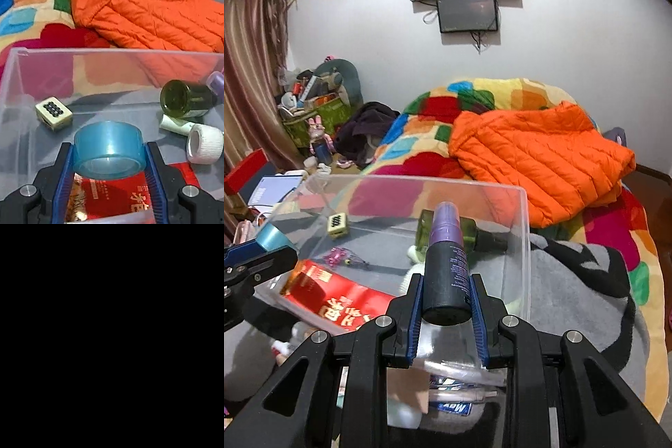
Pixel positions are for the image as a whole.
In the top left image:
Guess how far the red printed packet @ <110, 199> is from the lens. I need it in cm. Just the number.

15.5

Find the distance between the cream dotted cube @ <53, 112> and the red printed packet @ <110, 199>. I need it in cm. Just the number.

10.5

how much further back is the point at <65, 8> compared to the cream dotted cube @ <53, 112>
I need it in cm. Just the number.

36.1

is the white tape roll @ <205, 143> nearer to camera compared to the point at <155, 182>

Nope

